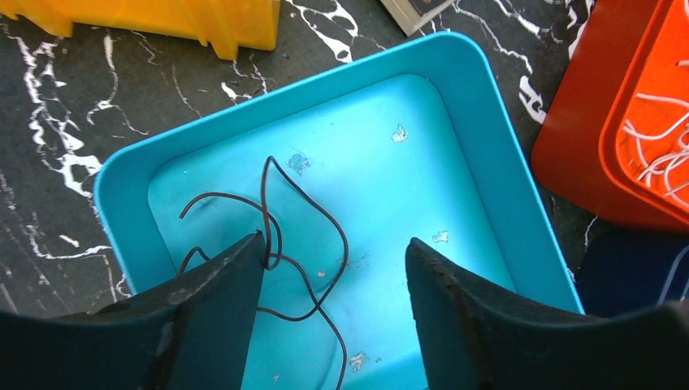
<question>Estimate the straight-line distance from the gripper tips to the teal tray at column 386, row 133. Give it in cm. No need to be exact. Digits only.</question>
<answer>9</answer>
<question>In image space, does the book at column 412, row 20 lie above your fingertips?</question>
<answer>yes</answer>
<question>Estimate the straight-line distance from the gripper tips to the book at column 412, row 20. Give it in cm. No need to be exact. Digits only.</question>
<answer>14</answer>
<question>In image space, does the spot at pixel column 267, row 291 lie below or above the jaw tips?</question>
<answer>below</answer>
